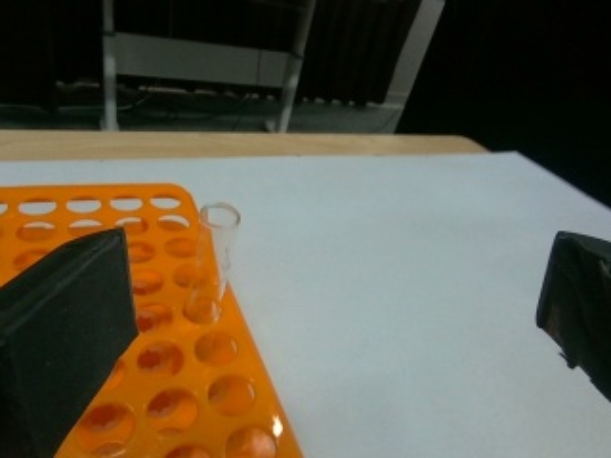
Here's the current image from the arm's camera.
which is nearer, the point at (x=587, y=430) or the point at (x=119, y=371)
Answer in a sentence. Between the point at (x=587, y=430) and the point at (x=119, y=371), the one more in the foreground is the point at (x=119, y=371).
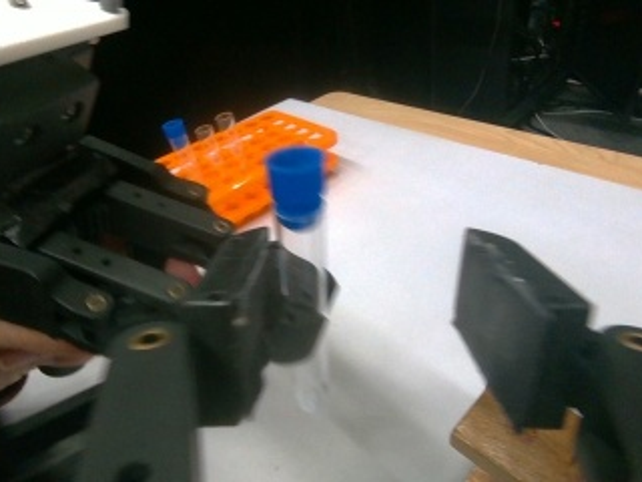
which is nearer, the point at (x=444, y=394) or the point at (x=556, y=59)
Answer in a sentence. Between the point at (x=444, y=394) and the point at (x=556, y=59), the one more in the foreground is the point at (x=444, y=394).
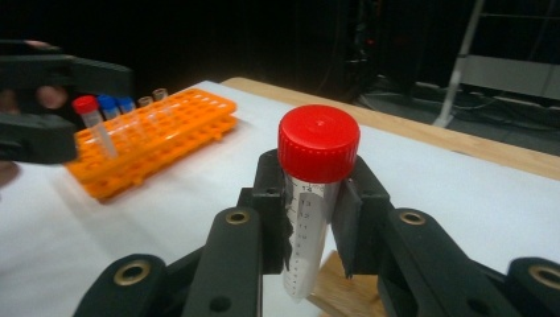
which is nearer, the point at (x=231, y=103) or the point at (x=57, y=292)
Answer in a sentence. Between the point at (x=231, y=103) and the point at (x=57, y=292), the one more in the foreground is the point at (x=57, y=292).
